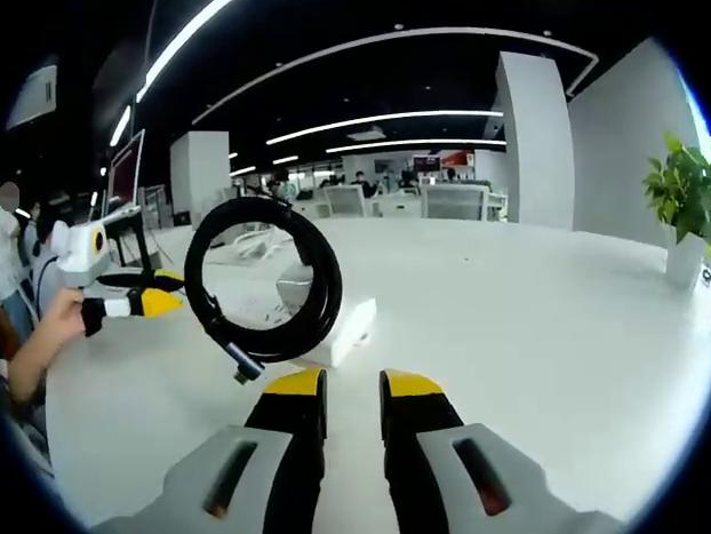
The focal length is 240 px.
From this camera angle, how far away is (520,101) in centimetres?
176.7

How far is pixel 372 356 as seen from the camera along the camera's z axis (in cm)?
19.7

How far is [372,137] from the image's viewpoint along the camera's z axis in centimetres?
477.3

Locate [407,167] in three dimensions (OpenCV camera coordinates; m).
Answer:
(1.146, -2.192, 4.945)

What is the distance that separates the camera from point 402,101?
11.519ft

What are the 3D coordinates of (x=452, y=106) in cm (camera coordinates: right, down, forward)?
(174.5, -289.0, 342.3)

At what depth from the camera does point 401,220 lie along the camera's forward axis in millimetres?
930

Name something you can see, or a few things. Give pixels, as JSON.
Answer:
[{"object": "black coiled cable", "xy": [262, 279]}]

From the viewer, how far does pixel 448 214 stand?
146.0cm

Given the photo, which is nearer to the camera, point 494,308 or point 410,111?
point 494,308

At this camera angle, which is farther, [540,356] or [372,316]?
[372,316]

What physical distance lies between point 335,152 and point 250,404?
5.597m

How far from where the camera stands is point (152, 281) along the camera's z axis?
23.6 cm

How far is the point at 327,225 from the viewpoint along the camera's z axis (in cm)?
90.1

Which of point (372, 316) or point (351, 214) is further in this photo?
point (351, 214)

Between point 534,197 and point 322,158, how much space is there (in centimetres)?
442.6

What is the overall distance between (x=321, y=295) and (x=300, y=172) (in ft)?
18.481

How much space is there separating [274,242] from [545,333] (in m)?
0.548
